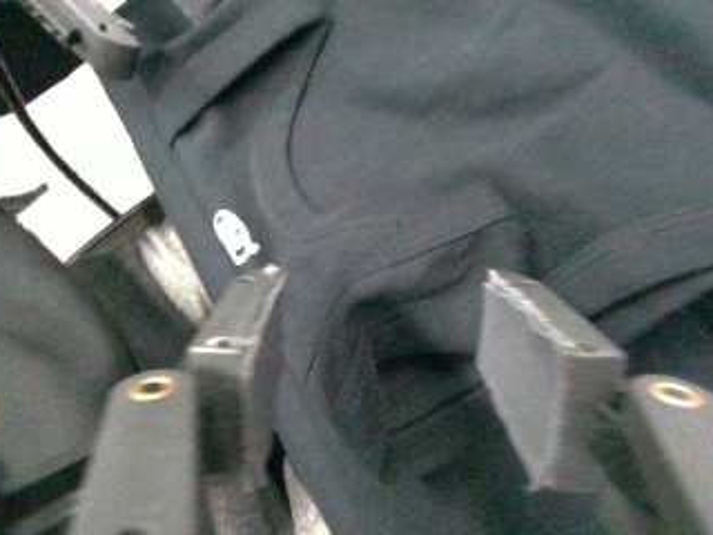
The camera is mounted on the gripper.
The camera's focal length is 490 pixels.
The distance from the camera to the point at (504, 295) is 9.2 centimeters.
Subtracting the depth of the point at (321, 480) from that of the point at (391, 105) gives 4.1 centimeters.
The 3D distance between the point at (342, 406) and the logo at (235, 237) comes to 7.4 centimeters.
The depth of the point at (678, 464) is 5.5 centimeters.
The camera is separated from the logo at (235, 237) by 17.7 centimeters.
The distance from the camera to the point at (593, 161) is 13.7 centimeters.
